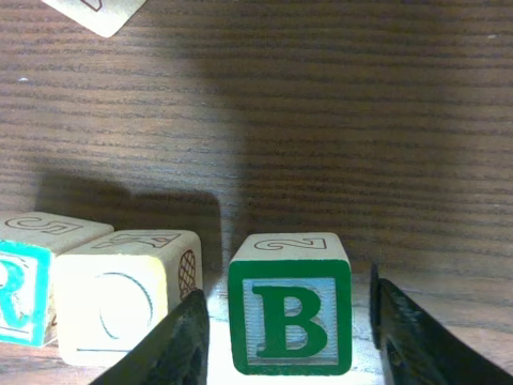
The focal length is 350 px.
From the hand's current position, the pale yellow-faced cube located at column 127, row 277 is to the left.
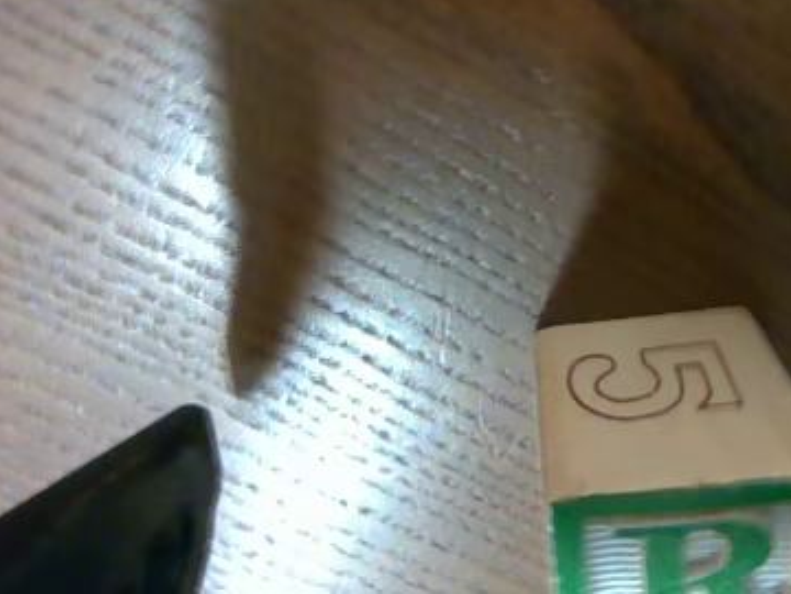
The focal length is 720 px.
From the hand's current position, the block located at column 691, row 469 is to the right.
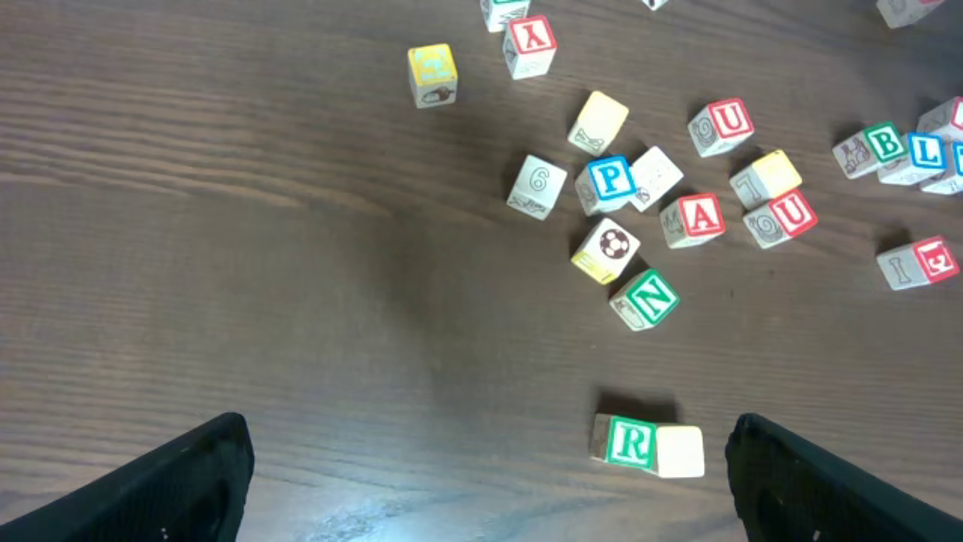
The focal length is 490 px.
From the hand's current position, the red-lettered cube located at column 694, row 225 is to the right.
